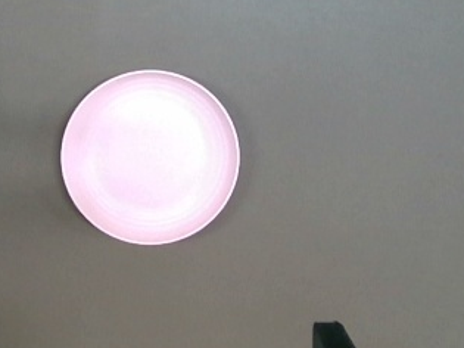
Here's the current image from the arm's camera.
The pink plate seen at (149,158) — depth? approximately 0.645 m
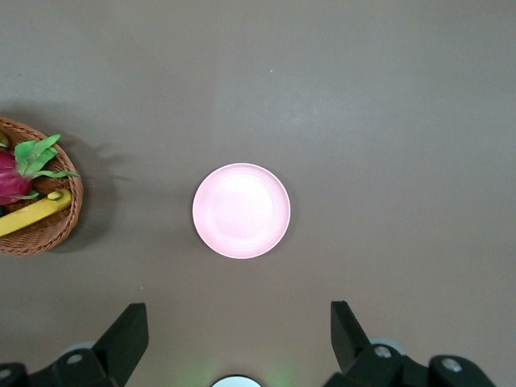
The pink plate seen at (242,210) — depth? approximately 0.646 m
